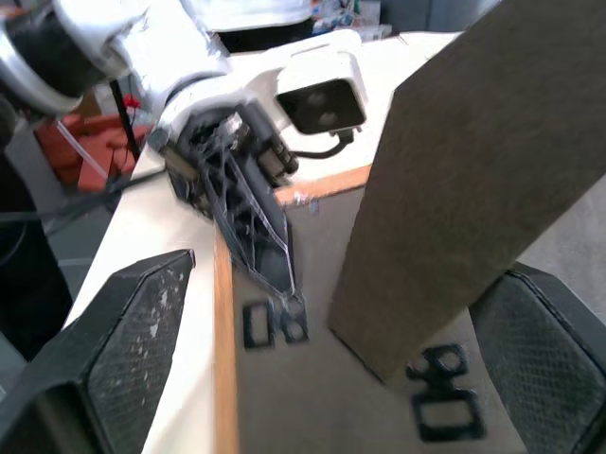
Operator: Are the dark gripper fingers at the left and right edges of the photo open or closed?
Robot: Open, spread wide apart
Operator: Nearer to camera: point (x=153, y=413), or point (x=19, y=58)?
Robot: point (x=153, y=413)
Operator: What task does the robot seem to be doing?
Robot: Handling a flat brown panel
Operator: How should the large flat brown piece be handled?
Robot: Grip it firmly by its edges and keep it clear of the other robot arm.
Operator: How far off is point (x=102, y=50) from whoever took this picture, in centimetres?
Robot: 22.5
